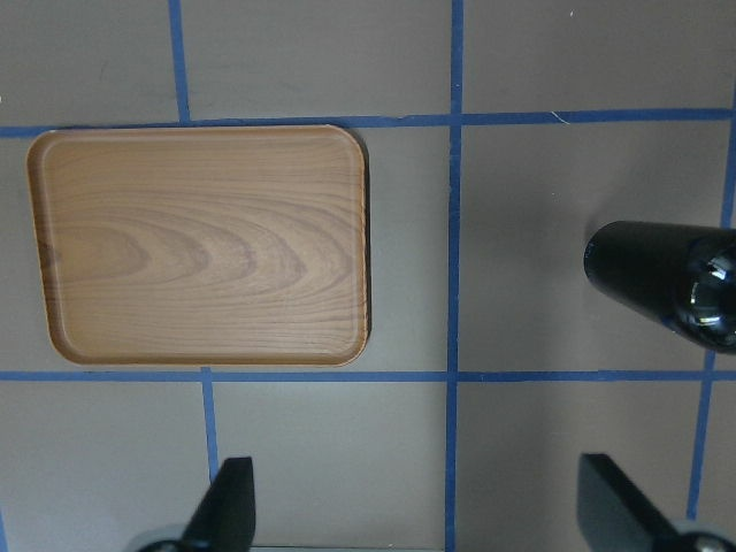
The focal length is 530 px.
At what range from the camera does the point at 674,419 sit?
0.518m

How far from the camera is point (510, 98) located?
0.466 m

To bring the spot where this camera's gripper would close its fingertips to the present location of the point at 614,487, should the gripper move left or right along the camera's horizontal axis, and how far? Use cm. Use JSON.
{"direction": "right", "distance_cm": 4.5}

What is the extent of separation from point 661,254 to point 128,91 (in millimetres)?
456

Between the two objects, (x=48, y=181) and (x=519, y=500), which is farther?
(x=519, y=500)

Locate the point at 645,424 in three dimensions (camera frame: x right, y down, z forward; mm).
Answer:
(268, 144, 521)

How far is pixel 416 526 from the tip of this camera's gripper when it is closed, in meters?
0.443

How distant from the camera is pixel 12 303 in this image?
0.523 m

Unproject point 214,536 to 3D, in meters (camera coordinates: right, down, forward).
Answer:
(-0.033, 0.054, 0.112)

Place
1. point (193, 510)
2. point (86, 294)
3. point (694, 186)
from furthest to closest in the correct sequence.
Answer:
point (193, 510), point (86, 294), point (694, 186)

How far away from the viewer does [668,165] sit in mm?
471

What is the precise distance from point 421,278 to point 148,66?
12.24 inches

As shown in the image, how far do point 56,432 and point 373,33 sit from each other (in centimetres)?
50.3

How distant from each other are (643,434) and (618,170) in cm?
25.8

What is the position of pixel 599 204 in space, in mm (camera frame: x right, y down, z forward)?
(206, -67, 481)

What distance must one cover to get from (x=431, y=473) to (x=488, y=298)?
0.621 ft

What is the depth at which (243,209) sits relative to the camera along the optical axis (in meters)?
0.495

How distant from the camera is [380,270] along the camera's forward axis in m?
0.502

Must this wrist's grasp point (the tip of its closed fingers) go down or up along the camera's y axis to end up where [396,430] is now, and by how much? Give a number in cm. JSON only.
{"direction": "down", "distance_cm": 9.5}

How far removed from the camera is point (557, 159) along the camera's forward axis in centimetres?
47.5

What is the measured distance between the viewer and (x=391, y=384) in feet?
1.719

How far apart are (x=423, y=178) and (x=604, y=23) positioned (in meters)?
0.198

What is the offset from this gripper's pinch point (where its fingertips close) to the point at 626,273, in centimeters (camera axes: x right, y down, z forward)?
(17.7, -6.1, 23.6)

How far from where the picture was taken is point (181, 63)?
0.472m

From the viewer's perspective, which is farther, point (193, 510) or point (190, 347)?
point (193, 510)

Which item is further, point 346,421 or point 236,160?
point 346,421

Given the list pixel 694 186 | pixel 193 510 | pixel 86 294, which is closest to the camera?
pixel 694 186
